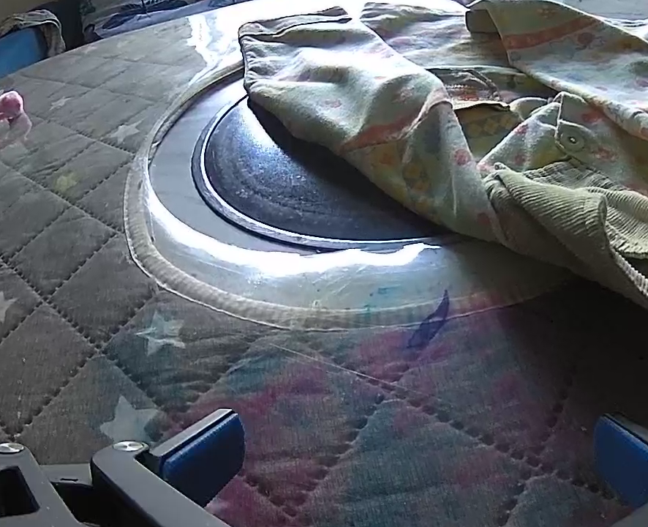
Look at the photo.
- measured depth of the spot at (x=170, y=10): 1.508 meters
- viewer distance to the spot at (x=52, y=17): 1.446 meters
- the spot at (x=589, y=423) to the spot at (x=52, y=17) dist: 1.814 meters
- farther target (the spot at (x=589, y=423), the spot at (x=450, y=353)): the spot at (x=450, y=353)
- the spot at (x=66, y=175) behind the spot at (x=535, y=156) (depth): 0.082 meters
